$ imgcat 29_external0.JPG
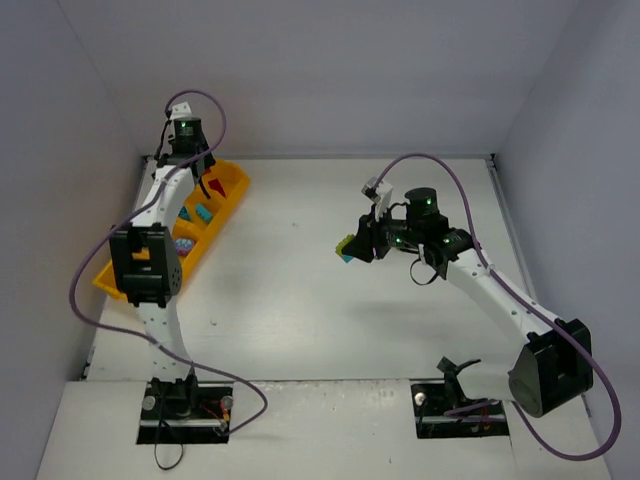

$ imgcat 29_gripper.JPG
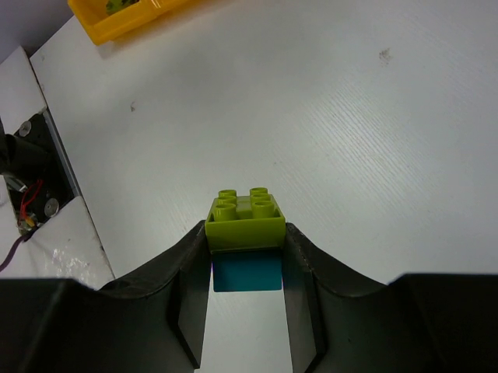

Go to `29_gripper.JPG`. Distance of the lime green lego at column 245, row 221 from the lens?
0.119 m.
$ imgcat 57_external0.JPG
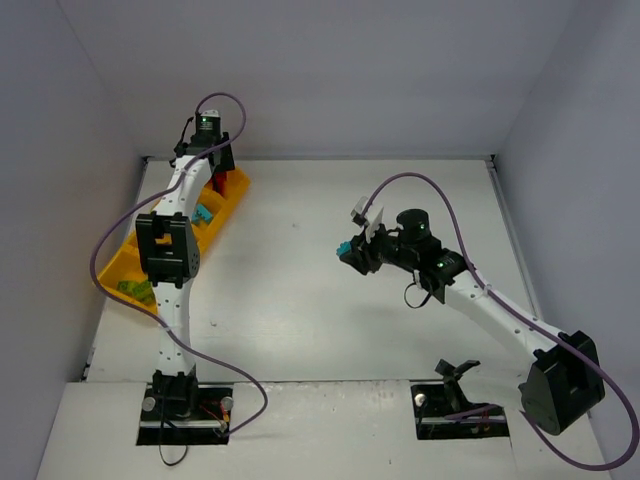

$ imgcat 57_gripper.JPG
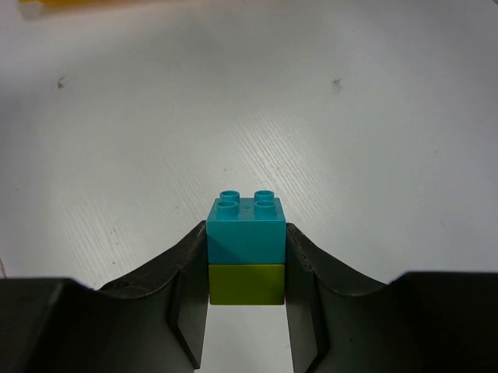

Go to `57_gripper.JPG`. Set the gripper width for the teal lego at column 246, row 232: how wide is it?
Close to 0.032 m.
